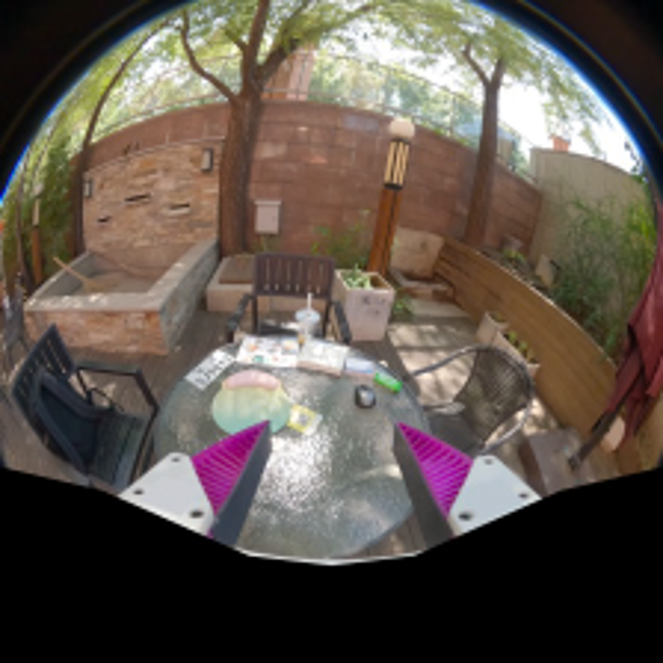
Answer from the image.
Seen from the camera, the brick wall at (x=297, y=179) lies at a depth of 3.05 metres.
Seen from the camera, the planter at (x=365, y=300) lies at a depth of 2.10 metres.
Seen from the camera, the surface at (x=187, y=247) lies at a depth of 3.01 metres.
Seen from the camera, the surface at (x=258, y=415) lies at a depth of 0.66 metres.
